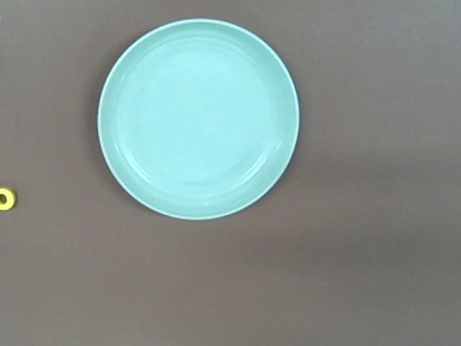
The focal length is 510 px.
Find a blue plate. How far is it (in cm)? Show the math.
Pixel: (199, 117)
Edge pixels: (98, 119), (299, 119)
Apparent span = 299 - 98 = 201 px
True span ≈ 19.7 cm
Depth = focal length × true span / apparent span = 510 × 19.7 / 201 = 50.0 cm
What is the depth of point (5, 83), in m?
0.511
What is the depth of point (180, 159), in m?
0.529
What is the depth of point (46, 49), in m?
0.501
